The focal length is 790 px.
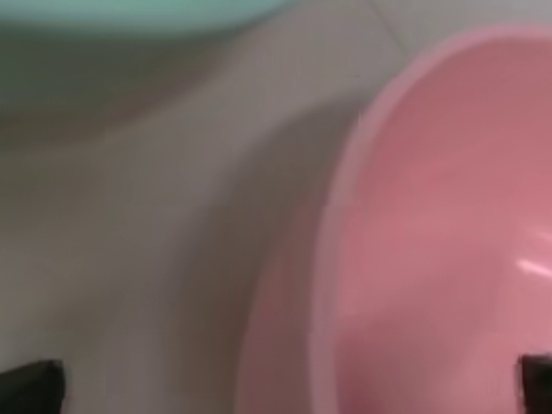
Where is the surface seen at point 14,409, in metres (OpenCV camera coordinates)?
(-0.027, 0.021, 0.079)

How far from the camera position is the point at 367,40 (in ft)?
0.702

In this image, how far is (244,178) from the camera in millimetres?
176

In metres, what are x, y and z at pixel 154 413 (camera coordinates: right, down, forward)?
(-0.022, 0.038, 0.140)

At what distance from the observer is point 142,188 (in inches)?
6.31

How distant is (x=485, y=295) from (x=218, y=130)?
7.3 cm

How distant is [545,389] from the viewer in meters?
0.096

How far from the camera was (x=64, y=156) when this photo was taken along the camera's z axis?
0.153m

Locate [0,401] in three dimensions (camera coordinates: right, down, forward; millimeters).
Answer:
(-28, 20, 78)

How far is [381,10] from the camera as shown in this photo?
0.718 ft

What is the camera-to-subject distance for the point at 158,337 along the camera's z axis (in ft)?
0.484

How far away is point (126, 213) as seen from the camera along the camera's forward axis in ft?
0.511

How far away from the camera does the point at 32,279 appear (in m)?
0.139

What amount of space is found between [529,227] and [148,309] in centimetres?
9.9
